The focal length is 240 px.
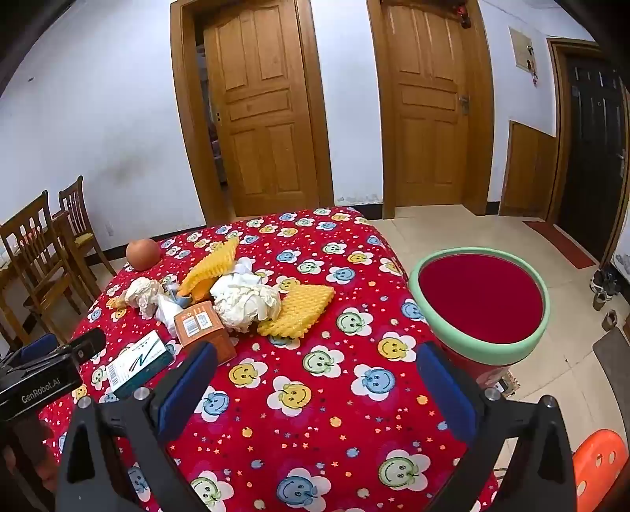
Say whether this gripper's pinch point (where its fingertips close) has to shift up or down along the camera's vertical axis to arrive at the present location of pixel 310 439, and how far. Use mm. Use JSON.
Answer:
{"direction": "down", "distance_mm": 91}

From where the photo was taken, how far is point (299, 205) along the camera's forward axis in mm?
1885

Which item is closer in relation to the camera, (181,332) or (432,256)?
(181,332)

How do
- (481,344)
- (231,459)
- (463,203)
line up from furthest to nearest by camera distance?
(463,203)
(481,344)
(231,459)

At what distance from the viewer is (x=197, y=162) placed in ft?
4.647

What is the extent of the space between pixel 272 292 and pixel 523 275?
41.4 cm

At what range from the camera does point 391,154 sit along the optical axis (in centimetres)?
144.6

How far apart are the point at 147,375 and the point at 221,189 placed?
1.869 m

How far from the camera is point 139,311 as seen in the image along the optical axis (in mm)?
299

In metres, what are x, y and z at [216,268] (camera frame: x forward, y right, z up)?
(0.279, -0.122, 0.006)

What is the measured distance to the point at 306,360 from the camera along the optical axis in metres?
0.219

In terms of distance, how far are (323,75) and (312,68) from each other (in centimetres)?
8.9

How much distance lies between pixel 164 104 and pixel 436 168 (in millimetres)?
2150

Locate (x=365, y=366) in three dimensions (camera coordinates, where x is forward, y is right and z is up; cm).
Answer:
(20.6, 4.5, -8.4)

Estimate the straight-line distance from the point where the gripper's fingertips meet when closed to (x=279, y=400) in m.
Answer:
0.097

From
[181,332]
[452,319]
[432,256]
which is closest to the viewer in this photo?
[181,332]

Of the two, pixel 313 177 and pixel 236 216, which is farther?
pixel 236 216

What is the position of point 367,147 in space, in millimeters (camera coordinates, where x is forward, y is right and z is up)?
(1413, 340, 834)

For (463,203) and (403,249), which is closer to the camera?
(403,249)

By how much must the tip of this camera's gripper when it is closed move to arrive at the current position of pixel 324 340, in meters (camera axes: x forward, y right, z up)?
(0.107, 0.008, -0.030)

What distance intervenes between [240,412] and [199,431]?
0.044 meters

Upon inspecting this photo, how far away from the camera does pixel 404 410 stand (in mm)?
163

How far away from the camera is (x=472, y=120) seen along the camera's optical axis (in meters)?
1.369

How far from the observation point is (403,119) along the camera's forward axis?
1.458 m

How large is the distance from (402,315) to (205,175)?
5.680ft

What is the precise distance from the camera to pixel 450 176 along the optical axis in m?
1.730

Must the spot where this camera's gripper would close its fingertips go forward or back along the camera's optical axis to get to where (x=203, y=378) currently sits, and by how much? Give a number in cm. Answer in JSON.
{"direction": "back", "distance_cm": 4.1}
